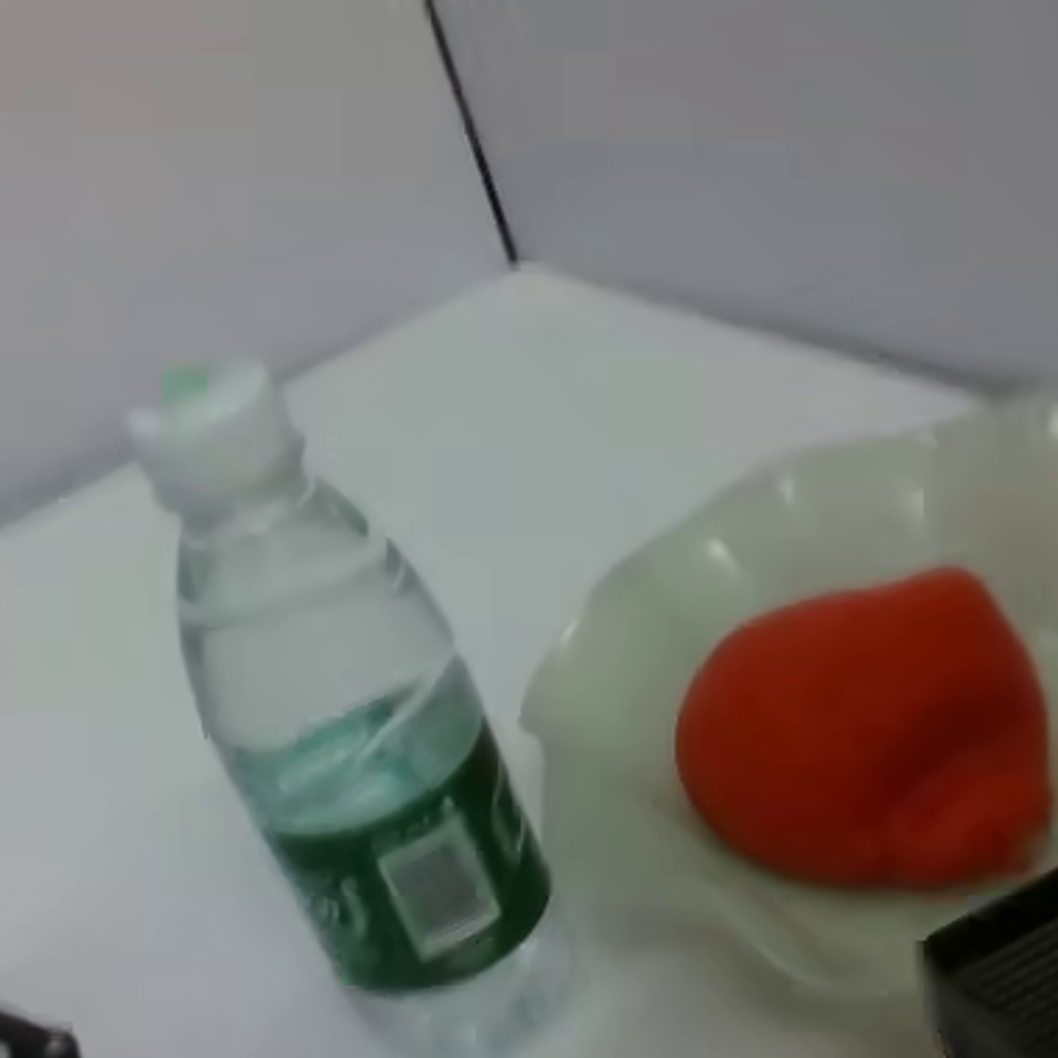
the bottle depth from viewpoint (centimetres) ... 36.4
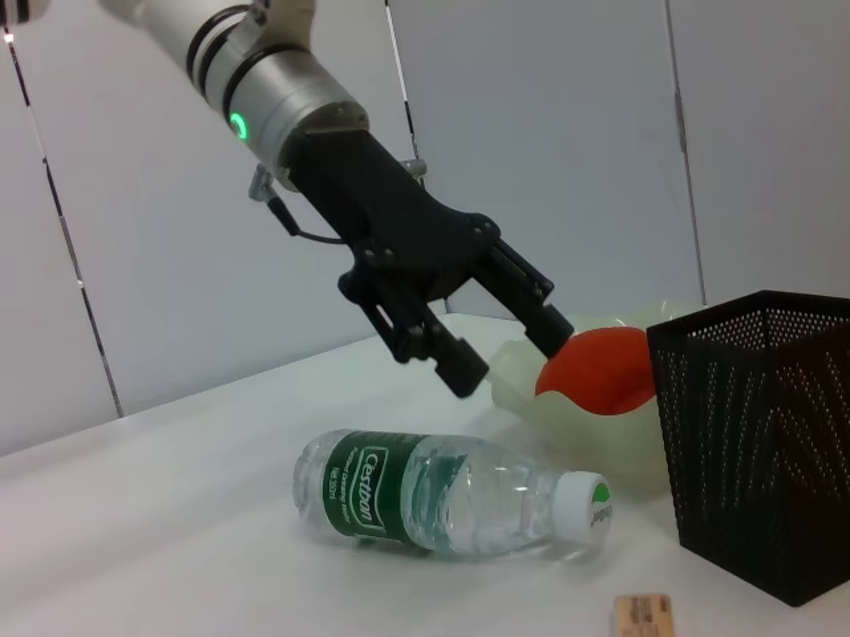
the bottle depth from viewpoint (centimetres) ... 37.4
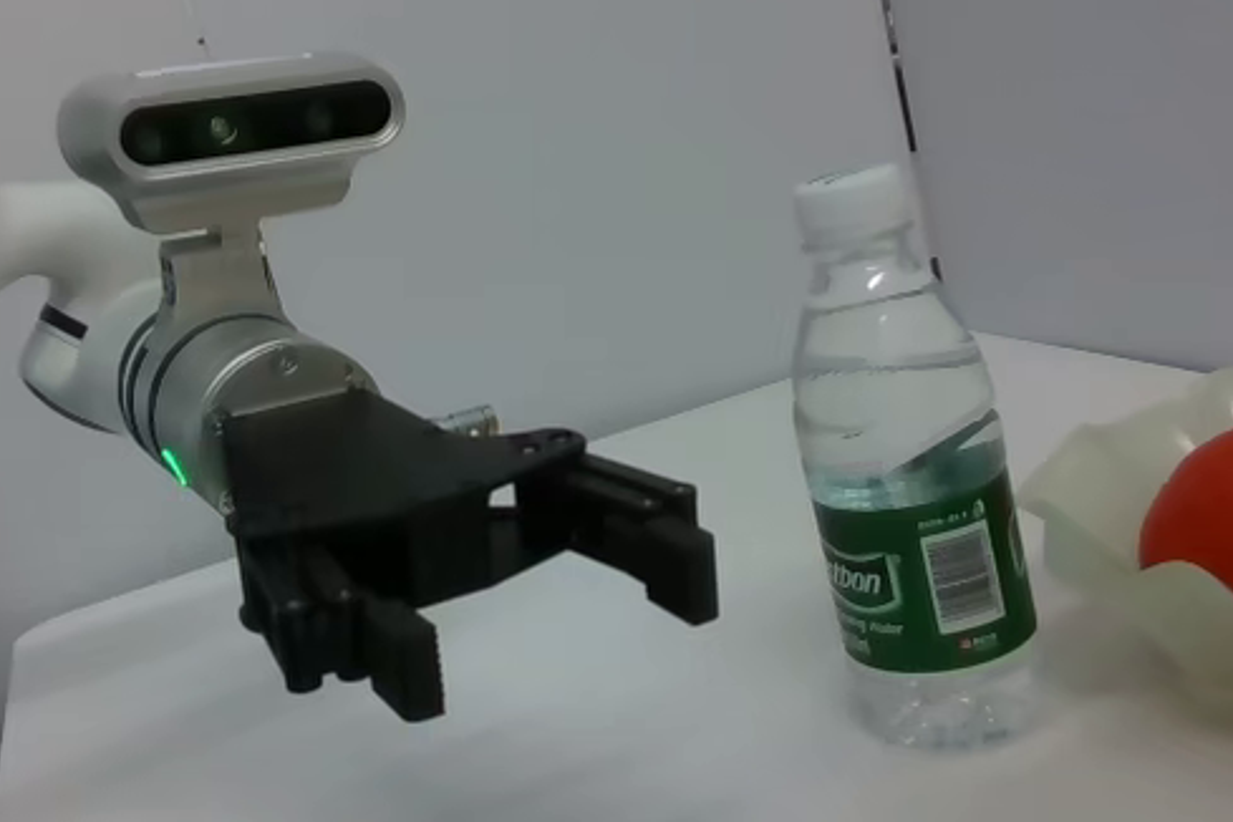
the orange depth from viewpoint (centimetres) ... 46.6
